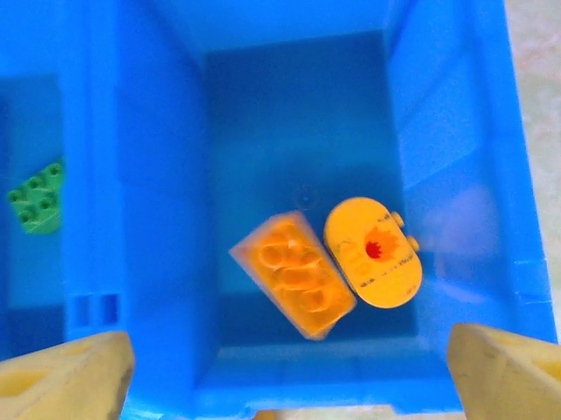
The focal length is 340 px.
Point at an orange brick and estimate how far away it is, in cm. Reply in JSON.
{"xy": [294, 274], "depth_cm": 17.2}
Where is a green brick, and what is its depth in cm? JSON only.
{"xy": [39, 199], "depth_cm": 22.1}
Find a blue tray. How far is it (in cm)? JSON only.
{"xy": [141, 175], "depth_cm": 14.1}
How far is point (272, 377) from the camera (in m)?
0.176
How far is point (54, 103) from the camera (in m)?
0.247
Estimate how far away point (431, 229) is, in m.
0.176
